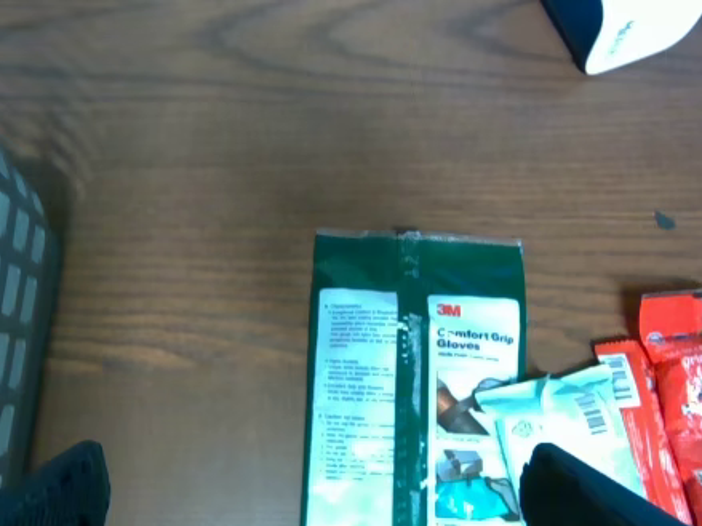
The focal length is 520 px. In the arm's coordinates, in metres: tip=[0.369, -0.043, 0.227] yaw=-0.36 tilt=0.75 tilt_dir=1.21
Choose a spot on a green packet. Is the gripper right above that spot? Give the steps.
Green packet: at (419, 310)
Spot straight below the gripper: (308, 451)
Gap right in the picture ≈ 0.070 m
Gap up in the picture ≈ 0.087 m
Picture right, in the arm's axes = (cos(yaw), sin(yaw)) = (cos(-0.36), sin(-0.36)) = (0.936, -0.352)
Picture up, in the arm's axes = (-sin(yaw), cos(yaw)) = (0.352, 0.936)
Move = gap right × picture right + gap up × picture up = 0.070 × (0.936, -0.352) + 0.087 × (0.352, 0.936) = (0.096, 0.057) m
New position = tip + move = (0.369, -0.043) + (0.096, 0.057) = (0.465, 0.014) m
Distance to move = √(0.096² + 0.057²) = 0.112 m
Lined up (within 0.02 m)? 0.112 ≥ 0.02, so no
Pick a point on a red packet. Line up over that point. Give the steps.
Red packet: at (621, 354)
Spot straight below the gripper: (308, 451)
Gap right in the picture ≈ 0.195 m
Gap up in the picture ≈ 0.059 m
Picture right, in the arm's axes = (cos(yaw), sin(yaw)) = (cos(-0.36), sin(-0.36)) = (0.936, -0.352)
Picture up, in the arm's axes = (-sin(yaw), cos(yaw)) = (0.352, 0.936)
Move = gap right × picture right + gap up × picture up = 0.195 × (0.936, -0.352) + 0.059 × (0.352, 0.936) = (0.203, -0.013) m
New position = tip + move = (0.369, -0.043) + (0.203, -0.013) = (0.572, -0.056) m
Distance to move = √(0.203² + (-0.013)²) = 0.203 m
Lined up before the move (within 0.02 m)? 0.203 ≥ 0.02, so no
